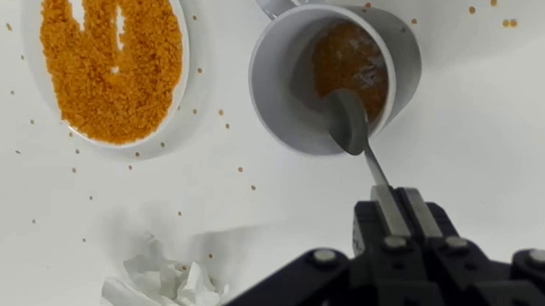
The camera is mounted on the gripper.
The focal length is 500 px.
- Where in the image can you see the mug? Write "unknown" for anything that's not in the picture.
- (280, 81)
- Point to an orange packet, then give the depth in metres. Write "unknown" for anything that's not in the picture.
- unknown
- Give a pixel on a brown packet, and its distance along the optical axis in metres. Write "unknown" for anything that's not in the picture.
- unknown
